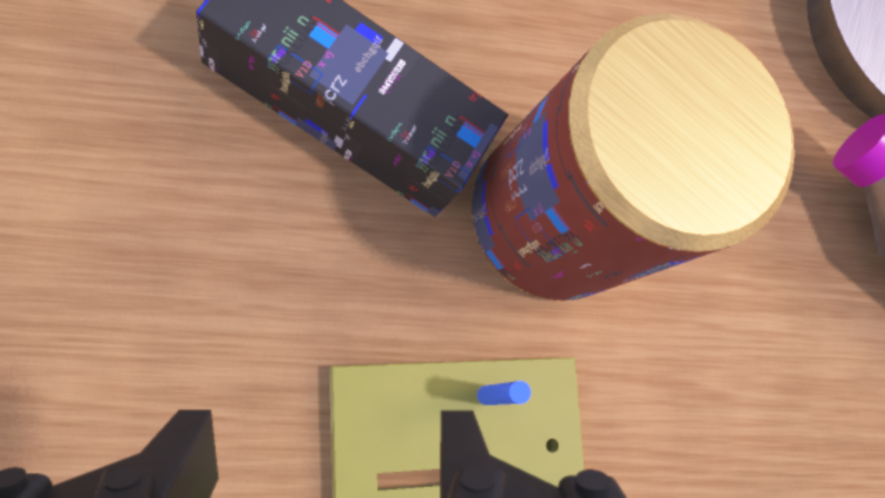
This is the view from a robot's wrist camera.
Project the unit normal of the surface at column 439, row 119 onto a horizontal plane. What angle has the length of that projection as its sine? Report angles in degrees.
0
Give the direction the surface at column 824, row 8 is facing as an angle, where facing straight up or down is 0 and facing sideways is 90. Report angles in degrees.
72
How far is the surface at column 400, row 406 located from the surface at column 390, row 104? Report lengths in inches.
4
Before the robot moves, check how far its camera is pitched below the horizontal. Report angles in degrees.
72
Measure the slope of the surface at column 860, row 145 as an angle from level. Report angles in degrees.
90
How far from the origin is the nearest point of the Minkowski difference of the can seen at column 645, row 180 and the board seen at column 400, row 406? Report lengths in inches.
1
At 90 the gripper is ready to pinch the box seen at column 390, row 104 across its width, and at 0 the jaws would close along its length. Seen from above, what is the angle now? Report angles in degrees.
31
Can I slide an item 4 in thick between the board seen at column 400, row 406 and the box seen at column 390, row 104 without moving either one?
No
